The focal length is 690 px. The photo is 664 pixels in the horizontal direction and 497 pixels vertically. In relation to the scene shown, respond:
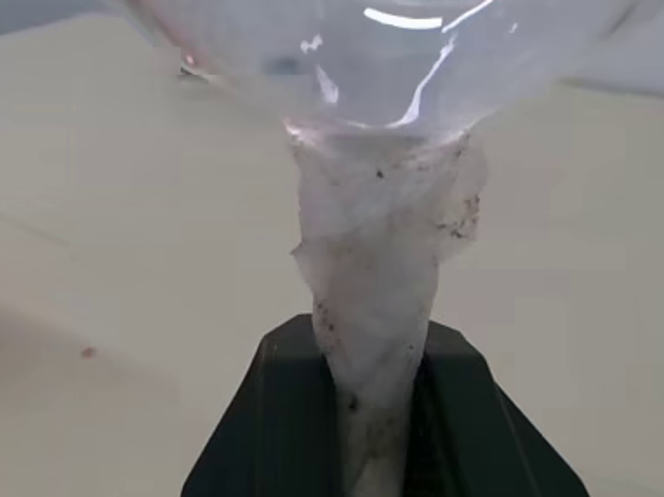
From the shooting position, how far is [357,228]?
67mm

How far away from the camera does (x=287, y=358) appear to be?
3.00 inches

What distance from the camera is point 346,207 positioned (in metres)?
0.07

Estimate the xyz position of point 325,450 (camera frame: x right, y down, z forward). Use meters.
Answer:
(-0.001, 0.019, 0.063)

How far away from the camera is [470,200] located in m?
0.07

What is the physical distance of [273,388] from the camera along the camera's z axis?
0.233 ft

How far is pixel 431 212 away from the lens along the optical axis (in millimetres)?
66

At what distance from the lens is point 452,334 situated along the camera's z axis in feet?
0.28

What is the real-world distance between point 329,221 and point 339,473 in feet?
0.08

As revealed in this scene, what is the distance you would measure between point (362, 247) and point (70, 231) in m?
0.29

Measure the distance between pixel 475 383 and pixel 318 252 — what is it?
2.3 centimetres

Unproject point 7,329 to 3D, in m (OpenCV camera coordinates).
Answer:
(-0.126, 0.031, 0.256)

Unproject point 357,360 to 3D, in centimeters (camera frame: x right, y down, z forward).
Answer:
(0.3, 1.2, 7.3)

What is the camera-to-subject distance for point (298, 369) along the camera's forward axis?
2.92 inches

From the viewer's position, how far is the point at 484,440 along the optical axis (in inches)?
2.63
